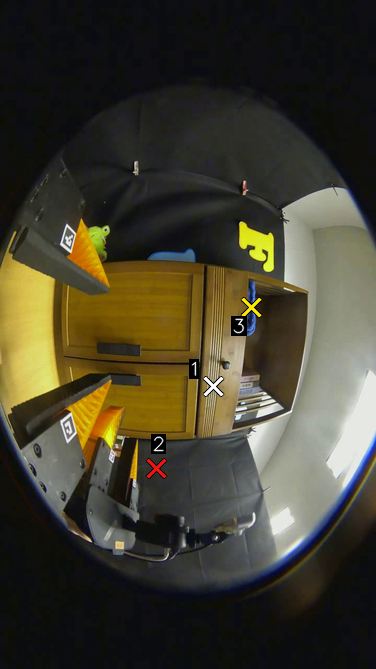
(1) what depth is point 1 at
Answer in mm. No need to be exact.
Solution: Approximately 488 mm.
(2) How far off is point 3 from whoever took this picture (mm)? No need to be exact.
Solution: Approximately 532 mm.
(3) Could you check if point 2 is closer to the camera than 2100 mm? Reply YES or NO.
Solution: YES.
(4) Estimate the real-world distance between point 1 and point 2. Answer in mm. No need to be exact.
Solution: Approximately 1058 mm.
